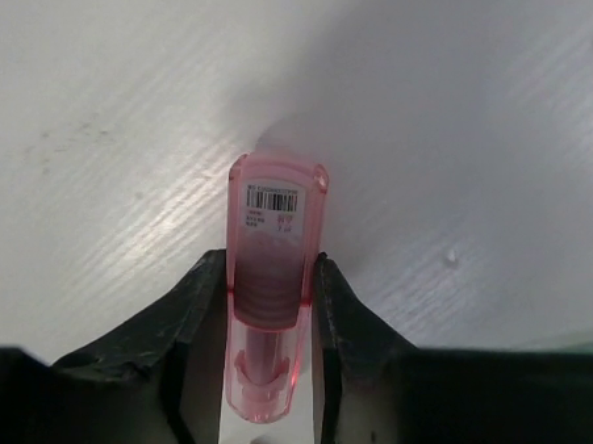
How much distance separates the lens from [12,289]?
0.170 m

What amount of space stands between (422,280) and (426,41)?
71 mm

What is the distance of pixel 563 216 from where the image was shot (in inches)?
6.07

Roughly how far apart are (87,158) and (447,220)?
0.363ft

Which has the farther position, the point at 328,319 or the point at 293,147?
the point at 293,147

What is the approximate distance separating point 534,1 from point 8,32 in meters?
0.147

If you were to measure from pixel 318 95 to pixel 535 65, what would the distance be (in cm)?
6.1

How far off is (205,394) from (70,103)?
0.099 m

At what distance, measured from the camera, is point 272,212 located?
13.5cm

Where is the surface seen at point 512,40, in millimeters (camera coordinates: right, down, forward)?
(59, -50, 140)

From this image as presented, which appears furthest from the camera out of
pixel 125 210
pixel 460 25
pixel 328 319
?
pixel 125 210

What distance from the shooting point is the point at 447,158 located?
5.93 inches

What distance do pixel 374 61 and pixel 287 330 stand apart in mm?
79

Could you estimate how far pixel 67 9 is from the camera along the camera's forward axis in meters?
0.143

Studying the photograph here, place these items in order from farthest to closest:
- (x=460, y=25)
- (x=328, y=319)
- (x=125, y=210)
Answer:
(x=125, y=210) → (x=460, y=25) → (x=328, y=319)

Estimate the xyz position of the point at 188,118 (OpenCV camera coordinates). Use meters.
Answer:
(-0.032, -0.030, 0.151)

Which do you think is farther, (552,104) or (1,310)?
(1,310)

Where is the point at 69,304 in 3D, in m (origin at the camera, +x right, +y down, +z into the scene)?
(-0.076, 0.027, 0.171)

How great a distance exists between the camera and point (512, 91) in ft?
0.472

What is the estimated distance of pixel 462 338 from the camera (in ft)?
0.552

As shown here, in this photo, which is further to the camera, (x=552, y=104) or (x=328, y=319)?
(x=552, y=104)

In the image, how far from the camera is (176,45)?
14.4 cm

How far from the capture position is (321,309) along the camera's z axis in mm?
105
